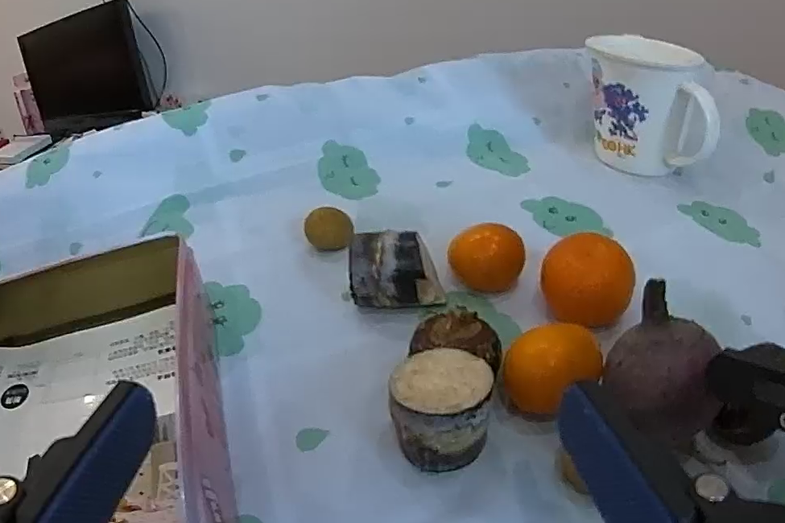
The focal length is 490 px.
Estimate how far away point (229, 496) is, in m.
0.156
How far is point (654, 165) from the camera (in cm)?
32.7
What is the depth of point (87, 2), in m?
1.601
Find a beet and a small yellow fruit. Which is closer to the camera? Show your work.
Beet: pixel (653, 371), depth ≈ 13.9 cm
Small yellow fruit: pixel (327, 226), depth ≈ 29.1 cm
Compare the depths: 13.9 < 29.1
Closer to the camera: beet
